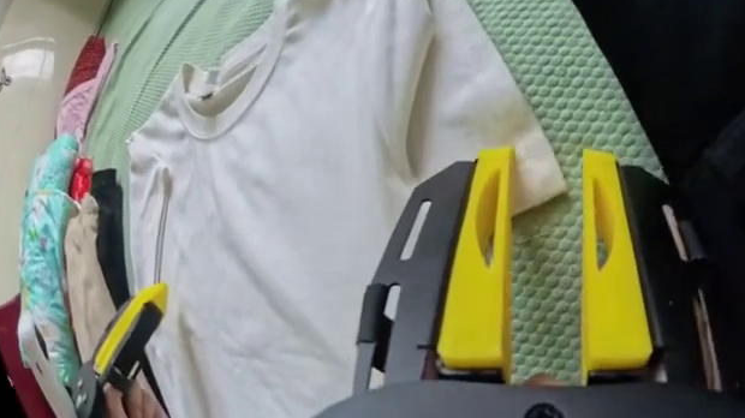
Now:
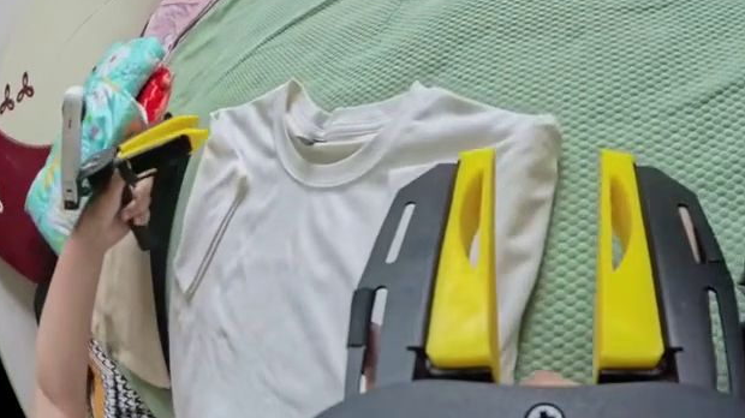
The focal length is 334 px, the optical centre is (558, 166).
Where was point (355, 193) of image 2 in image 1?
[255, 112]
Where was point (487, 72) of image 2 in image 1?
out of view
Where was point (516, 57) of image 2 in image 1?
out of view
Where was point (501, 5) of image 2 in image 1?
out of view
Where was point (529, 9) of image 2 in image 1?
out of view
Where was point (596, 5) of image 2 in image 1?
out of view
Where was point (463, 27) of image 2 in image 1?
out of view
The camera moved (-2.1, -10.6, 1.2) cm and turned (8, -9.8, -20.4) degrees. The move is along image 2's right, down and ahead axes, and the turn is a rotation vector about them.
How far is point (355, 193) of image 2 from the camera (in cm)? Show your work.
In image 1: (255, 112)
Lens distortion: too large to triangulate
Depth by eye ≈ 22.8 cm
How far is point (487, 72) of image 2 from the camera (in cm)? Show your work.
In image 1: out of view, so can't triangulate
Depth by eye ≈ 25.7 cm
